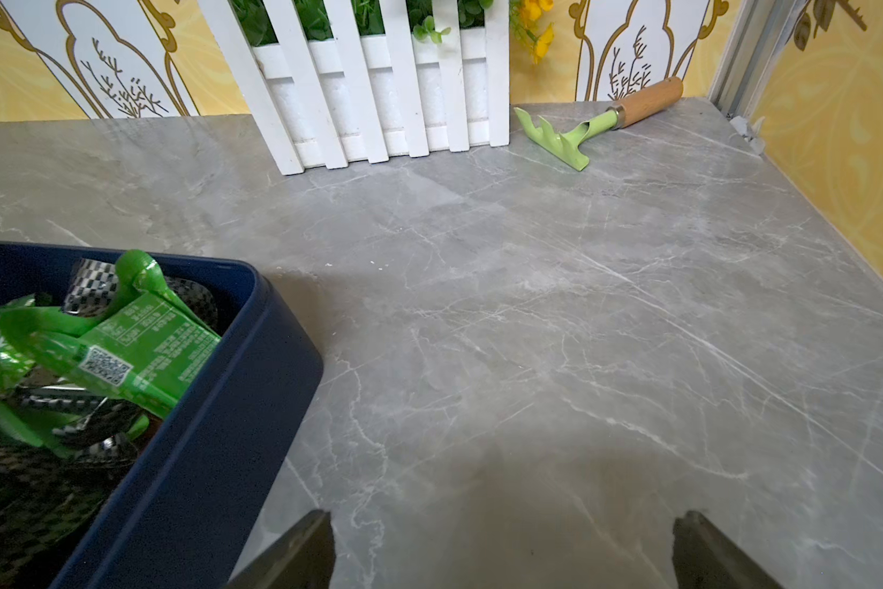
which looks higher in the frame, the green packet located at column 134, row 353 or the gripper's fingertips The green packet located at column 134, row 353
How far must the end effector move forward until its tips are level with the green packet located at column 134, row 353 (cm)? 5.6 cm
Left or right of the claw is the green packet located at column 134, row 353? Left
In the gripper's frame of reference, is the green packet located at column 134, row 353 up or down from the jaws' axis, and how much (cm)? Up 1.6 cm
